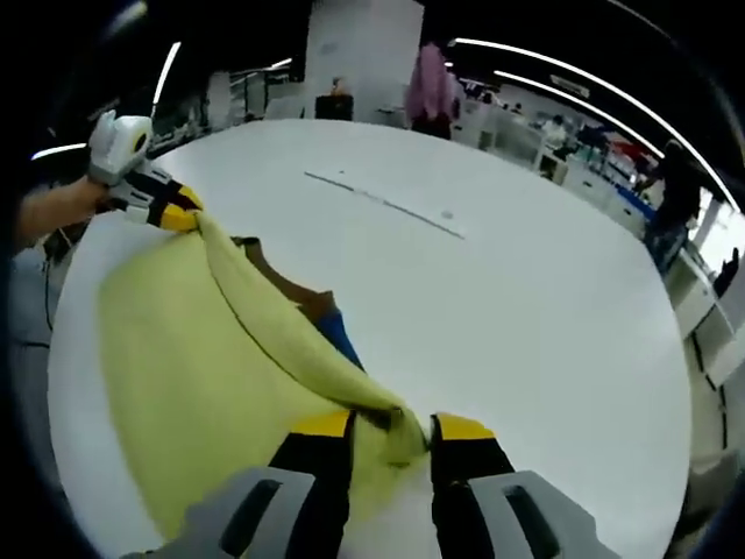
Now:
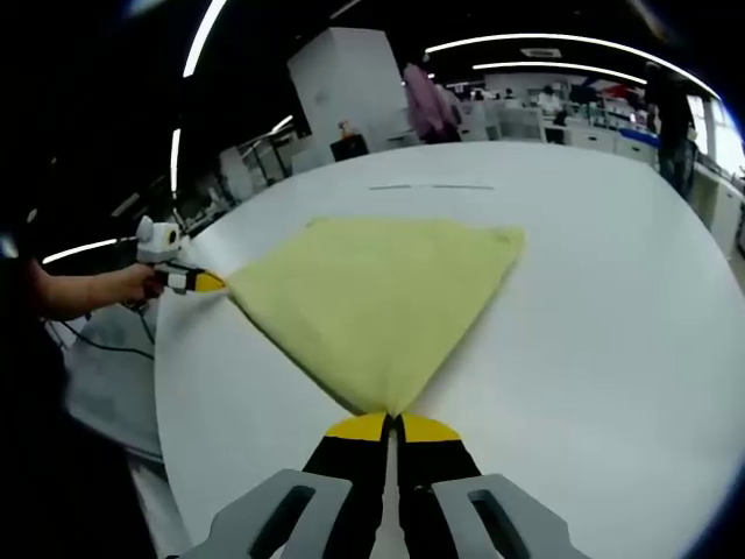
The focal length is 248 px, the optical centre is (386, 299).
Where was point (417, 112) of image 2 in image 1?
[416, 92]
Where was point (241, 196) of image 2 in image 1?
[215, 125]
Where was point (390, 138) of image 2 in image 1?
[379, 109]
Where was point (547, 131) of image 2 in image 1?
[544, 158]
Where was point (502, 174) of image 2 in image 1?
[484, 211]
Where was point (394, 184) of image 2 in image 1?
[340, 177]
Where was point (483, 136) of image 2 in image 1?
[475, 140]
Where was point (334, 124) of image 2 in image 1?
[330, 77]
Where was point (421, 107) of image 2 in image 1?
[423, 89]
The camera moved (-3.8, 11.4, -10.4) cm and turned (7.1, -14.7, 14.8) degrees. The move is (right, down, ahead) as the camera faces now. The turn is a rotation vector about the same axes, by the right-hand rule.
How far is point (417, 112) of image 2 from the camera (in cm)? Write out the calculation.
In image 1: (416, 92)
Lens distortion: too large to triangulate
Estimated depth ≈ 147.6 cm
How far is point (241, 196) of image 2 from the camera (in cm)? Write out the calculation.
In image 1: (215, 125)
Lens distortion: too large to triangulate
Estimated depth ≈ 428.0 cm
